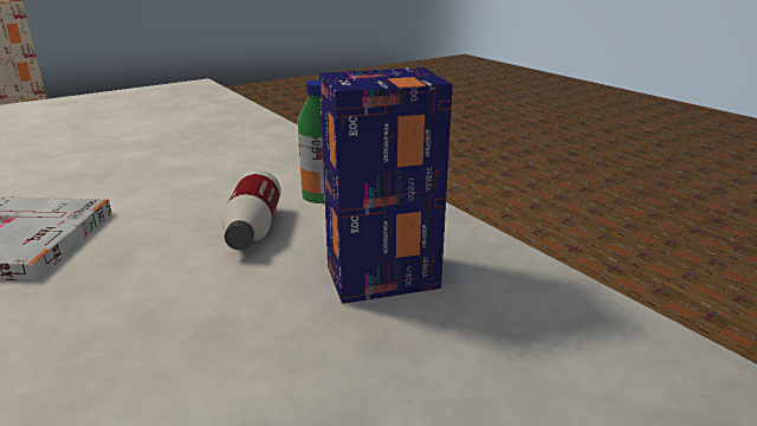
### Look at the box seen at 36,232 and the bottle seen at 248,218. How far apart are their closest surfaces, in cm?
About 16.2 centimeters

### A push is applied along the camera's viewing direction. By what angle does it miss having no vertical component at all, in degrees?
About 25 degrees

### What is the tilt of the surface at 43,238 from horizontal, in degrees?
About 0 degrees

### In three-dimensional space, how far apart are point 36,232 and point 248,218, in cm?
About 24.3 centimeters

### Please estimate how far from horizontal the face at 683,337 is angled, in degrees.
About 0 degrees

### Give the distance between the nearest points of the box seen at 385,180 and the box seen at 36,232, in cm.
About 29.3 centimeters

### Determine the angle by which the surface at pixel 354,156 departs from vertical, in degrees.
About 0 degrees

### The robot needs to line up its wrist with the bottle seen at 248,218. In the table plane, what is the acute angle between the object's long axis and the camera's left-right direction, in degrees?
About 89 degrees

